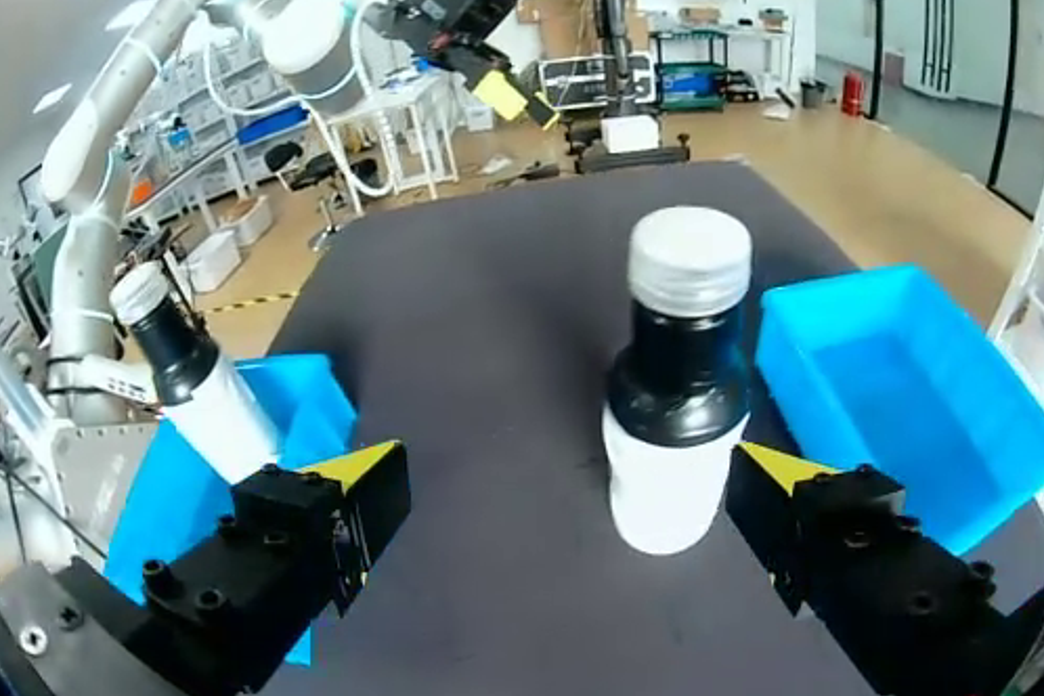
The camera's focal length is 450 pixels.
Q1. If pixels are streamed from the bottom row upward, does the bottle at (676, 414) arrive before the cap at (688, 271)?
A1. Yes

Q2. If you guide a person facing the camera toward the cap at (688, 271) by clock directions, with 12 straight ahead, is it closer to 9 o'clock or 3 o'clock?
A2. 9 o'clock

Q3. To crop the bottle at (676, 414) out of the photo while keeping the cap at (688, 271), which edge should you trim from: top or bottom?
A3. Bottom

